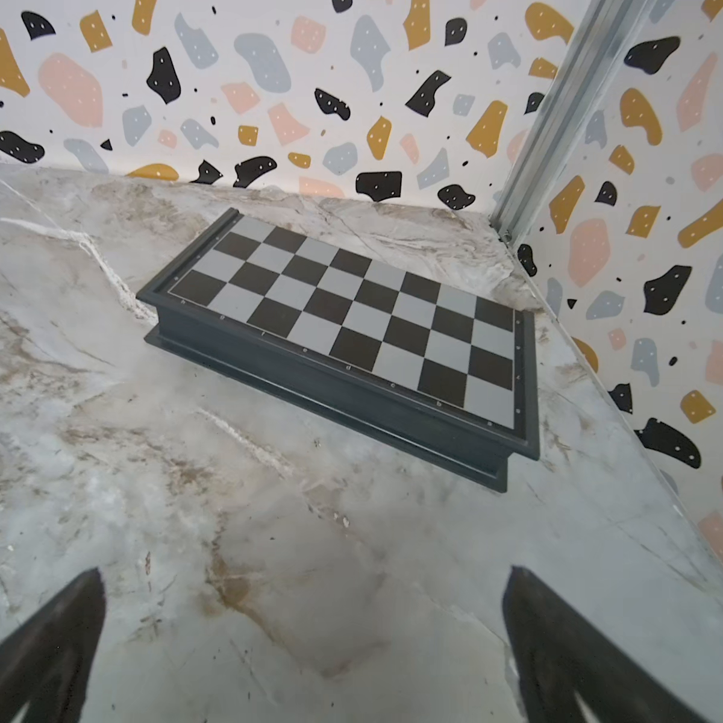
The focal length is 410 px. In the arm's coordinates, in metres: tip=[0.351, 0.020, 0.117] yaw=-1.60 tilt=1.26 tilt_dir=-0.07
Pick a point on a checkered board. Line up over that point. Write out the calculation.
Checkered board: pixel (349, 314)
Going straight down, the gripper lands at: (269, 678)
Gap right in the image ≈ 0.040 m
Gap up in the image ≈ 0.176 m
Image right, in the arm's axes = (cos(yaw), sin(yaw)) = (cos(-1.60), sin(-1.60)) = (-0.029, -1.000)
Image up, in the arm's axes = (-sin(yaw), cos(yaw)) = (1.000, -0.029)
Move = gap right * image right + gap up * image up = 0.040 * (-0.029, -1.000) + 0.176 * (1.000, -0.029) = (0.175, -0.045) m
Target = tip + move = (0.351, 0.020) + (0.175, -0.045) = (0.526, -0.025) m
Distance to move = sqrt(0.175^2 + (-0.045)^2) = 0.181 m
Lined up before moving (within 0.02 m)? 0.181 >= 0.02, so no
